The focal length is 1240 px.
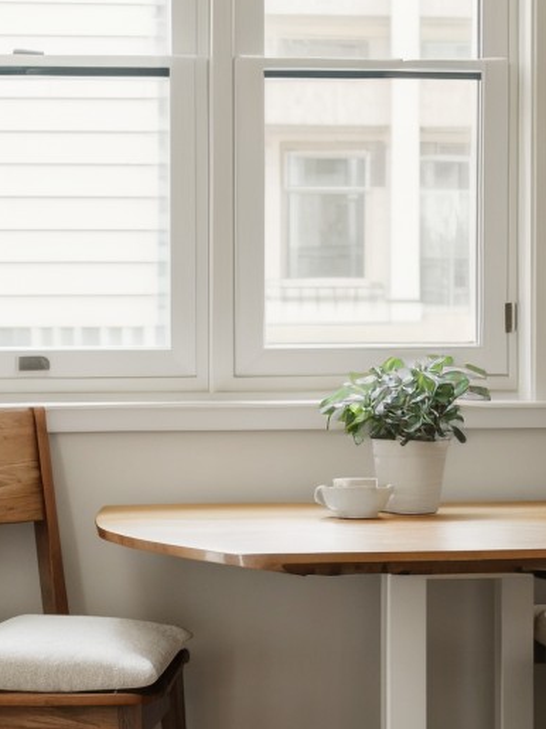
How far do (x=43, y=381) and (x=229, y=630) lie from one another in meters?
0.63

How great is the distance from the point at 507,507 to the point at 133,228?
3.08 feet

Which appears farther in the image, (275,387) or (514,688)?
(275,387)

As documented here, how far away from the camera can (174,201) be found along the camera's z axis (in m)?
2.56

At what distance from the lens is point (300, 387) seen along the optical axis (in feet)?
8.47

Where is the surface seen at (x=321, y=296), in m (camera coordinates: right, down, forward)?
(0.10, -0.14, 2.61)

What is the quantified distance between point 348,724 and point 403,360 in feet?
2.47

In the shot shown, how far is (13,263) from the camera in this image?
2.55m

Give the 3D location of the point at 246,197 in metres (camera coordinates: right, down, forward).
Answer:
(-0.05, -0.33, 2.57)

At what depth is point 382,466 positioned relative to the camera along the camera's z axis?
2.13 m

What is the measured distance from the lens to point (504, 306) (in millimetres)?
2621

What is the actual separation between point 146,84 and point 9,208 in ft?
1.23

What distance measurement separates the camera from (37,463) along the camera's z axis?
93.3 inches

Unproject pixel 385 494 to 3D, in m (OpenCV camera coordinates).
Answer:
(0.19, 0.22, 2.07)

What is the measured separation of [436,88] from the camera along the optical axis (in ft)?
8.69

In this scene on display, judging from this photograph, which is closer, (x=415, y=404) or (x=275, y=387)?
(x=415, y=404)

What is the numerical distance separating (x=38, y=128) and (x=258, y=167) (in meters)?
0.45

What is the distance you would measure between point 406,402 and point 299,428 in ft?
1.41

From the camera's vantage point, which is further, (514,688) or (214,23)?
(214,23)

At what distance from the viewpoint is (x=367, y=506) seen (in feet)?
6.68

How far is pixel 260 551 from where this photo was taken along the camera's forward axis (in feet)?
5.29
